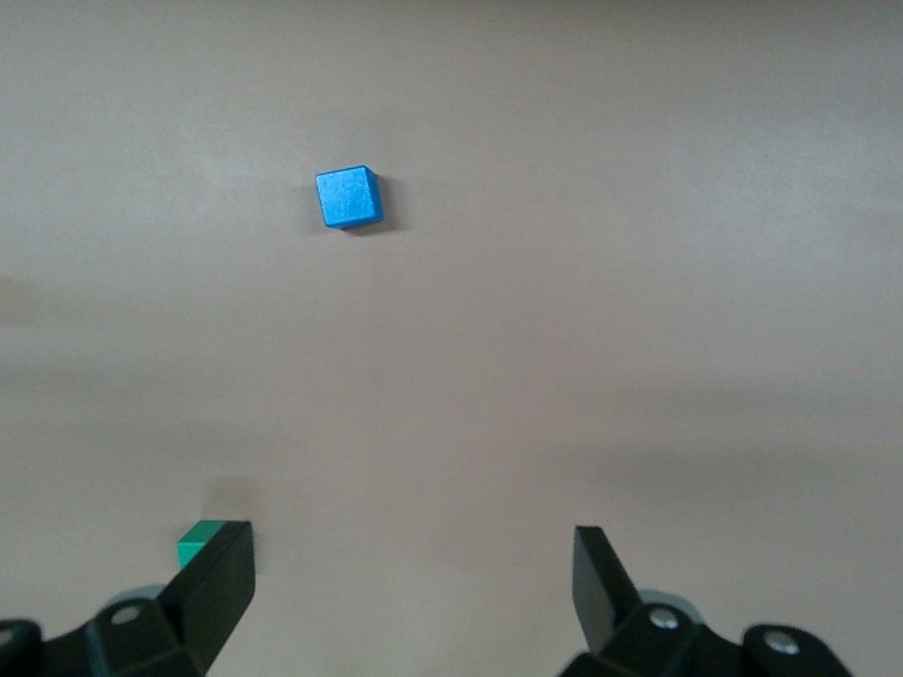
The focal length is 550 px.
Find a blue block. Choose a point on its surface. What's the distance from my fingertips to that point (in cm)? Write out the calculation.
Where the fingertips would meet: at (419, 539), depth: about 16.4 cm
Blue block: at (349, 191), depth: about 50.5 cm
Ahead = object depth - fingertip depth = 50.5 - 16.4 = 34.1 cm
Right of the fingertips: about -8.7 cm
Down from the fingertips: about -19.8 cm
Distance = sqrt(ahead^2 + right^2 + down^2) = sqrt(34.1^2 + (-8.7)^2 + (-19.8)^2) = 40.4 cm
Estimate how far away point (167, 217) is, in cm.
56.3
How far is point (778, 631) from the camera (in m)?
0.102
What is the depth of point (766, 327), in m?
0.556
